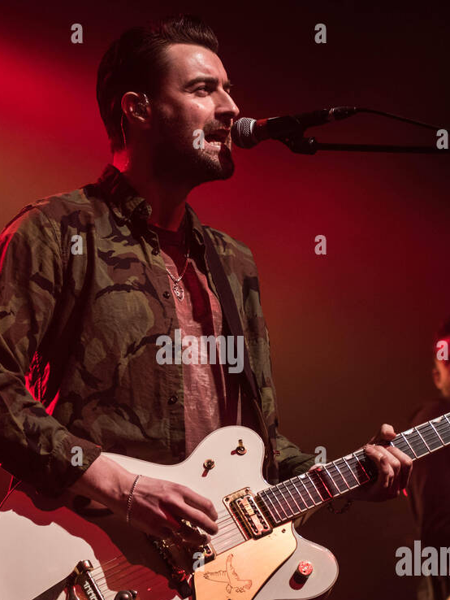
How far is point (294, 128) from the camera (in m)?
2.561
